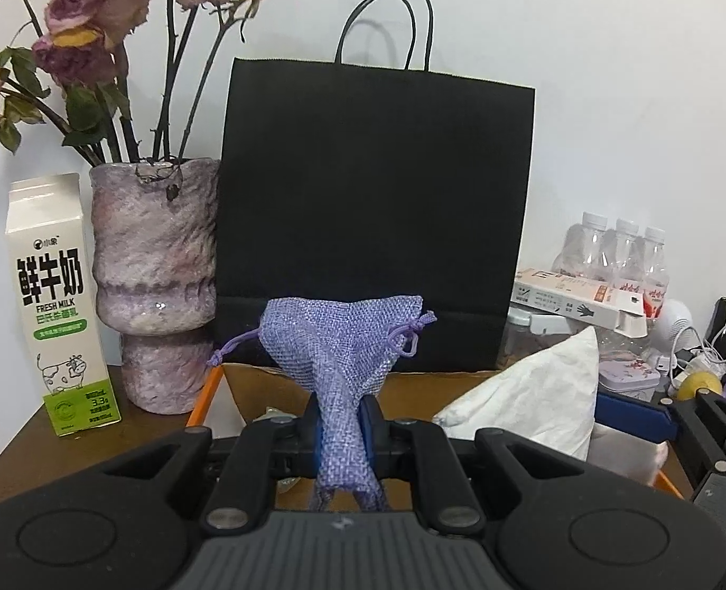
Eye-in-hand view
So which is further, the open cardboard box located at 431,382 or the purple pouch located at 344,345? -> The open cardboard box
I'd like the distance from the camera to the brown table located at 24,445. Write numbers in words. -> Twenty-four centimetres
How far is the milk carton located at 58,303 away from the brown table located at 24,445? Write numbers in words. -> Fifteen centimetres
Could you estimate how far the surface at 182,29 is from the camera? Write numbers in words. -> Thirty-one centimetres
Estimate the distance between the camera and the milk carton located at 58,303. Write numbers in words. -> Twenty-five centimetres
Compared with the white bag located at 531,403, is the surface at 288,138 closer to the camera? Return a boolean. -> False
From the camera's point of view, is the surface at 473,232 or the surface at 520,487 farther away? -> The surface at 473,232
